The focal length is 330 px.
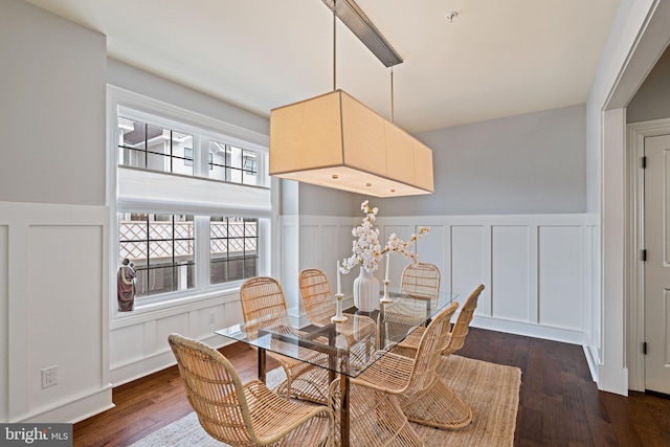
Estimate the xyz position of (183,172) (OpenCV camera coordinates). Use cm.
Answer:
(-149, -50, 326)

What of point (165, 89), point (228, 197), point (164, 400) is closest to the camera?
point (164, 400)

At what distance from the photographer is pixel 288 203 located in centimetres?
414

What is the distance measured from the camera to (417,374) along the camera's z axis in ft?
5.25

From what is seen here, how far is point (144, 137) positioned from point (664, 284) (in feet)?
14.5

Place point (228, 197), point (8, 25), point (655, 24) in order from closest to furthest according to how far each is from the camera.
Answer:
point (655, 24) < point (8, 25) < point (228, 197)

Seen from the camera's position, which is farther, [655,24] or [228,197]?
[228,197]

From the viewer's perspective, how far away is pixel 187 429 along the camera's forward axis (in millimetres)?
2098

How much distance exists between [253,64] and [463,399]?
10.0ft

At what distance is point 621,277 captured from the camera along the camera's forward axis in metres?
2.48

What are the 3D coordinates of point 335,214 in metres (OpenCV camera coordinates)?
(0.01, -0.14, 4.79)

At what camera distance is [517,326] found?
12.8 ft

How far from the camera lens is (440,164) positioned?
4.47 metres

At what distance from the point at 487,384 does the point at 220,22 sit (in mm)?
3299

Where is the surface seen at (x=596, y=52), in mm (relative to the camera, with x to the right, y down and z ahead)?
(1977, -1292, 2510)

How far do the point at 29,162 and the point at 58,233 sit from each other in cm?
45

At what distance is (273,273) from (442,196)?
2.43m

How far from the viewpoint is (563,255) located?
3.63m

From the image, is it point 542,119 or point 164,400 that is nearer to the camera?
point 164,400

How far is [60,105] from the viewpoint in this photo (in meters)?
2.13

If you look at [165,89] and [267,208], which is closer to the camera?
[165,89]

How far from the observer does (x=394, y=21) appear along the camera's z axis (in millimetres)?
2125

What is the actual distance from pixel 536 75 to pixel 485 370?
264cm
